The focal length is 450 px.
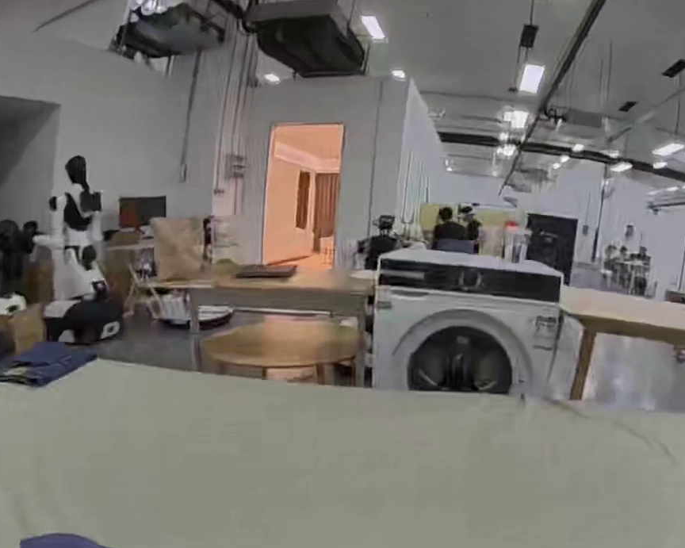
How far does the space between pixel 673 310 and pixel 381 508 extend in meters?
1.55

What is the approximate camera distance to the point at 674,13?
522.4cm

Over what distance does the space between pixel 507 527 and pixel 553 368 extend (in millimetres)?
966

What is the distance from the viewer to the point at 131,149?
18.024ft

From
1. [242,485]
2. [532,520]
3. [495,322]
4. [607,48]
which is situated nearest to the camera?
[532,520]

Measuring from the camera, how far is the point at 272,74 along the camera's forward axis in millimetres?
6700

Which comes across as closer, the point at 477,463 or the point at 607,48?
the point at 477,463

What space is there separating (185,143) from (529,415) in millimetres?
6370

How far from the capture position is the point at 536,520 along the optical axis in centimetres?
48.6

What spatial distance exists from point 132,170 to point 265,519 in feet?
19.34

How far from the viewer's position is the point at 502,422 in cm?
80.8

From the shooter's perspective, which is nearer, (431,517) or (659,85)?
(431,517)

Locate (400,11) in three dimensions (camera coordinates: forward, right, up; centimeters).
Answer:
(749.7, 66.7, 478.3)

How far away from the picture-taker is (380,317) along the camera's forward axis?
142.9 centimetres

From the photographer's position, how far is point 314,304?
161.1cm

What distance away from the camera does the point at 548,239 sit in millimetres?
7087

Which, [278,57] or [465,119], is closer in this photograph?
[278,57]

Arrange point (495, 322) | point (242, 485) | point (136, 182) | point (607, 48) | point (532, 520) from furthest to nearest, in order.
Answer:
point (607, 48)
point (136, 182)
point (495, 322)
point (242, 485)
point (532, 520)

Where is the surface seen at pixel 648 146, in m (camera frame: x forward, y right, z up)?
(6.893, 5.284, 2.708)

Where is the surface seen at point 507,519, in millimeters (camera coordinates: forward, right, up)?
(497, 205, -319)

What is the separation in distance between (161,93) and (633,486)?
22.129 ft

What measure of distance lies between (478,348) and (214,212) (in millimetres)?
5468

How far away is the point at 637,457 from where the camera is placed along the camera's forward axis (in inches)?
24.84
